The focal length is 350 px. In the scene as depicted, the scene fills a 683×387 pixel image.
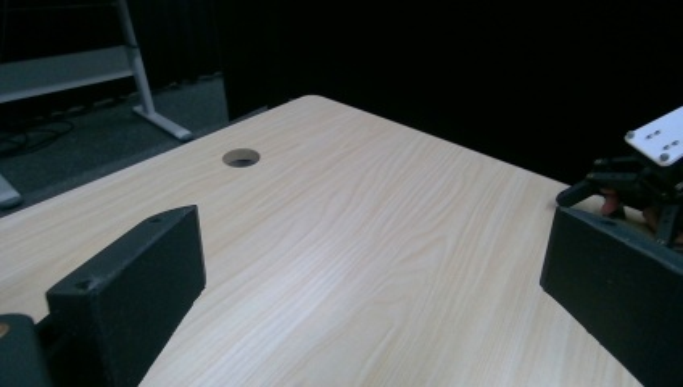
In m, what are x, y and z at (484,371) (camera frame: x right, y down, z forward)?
(0.107, 0.134, 0.261)

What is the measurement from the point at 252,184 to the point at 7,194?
4.819 ft

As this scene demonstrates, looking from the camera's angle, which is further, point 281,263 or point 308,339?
point 281,263

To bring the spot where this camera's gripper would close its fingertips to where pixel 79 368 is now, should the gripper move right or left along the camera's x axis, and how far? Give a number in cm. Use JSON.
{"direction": "left", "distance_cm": 5.2}

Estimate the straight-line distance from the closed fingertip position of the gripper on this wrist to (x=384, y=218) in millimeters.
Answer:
284

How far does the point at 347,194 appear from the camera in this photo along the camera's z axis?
1.398 ft

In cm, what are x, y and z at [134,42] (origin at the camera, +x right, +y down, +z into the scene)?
(-103.9, -75.8, 174.1)

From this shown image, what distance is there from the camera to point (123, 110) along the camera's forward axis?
204.5 centimetres

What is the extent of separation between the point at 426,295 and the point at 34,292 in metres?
0.330

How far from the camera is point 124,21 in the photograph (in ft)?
5.525

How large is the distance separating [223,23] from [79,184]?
0.908 metres

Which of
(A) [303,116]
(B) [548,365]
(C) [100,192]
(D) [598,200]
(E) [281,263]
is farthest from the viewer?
(A) [303,116]

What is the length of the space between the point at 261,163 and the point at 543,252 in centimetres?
35.1

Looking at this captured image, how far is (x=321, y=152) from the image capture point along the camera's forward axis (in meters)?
0.501

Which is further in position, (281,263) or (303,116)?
(303,116)

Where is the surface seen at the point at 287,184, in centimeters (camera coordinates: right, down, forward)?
(-6.7, -1.1, 43.4)

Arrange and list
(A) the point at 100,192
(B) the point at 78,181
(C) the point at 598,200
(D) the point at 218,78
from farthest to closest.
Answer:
(D) the point at 218,78 > (B) the point at 78,181 > (C) the point at 598,200 > (A) the point at 100,192

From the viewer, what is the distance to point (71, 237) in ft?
1.107

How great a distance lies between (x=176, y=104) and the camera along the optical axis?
7.134ft

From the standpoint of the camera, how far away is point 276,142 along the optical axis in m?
0.515

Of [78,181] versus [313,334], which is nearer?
[313,334]

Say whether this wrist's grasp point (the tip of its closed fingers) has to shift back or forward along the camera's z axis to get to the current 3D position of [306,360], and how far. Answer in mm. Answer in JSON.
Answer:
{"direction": "forward", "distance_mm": 145}

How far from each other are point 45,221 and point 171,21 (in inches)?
89.98

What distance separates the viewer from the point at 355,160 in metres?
0.491

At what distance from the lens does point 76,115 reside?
1.960m

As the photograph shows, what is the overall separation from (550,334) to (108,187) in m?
0.476

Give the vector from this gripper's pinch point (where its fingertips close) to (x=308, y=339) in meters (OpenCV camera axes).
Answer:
(-0.035, 0.106, 0.158)
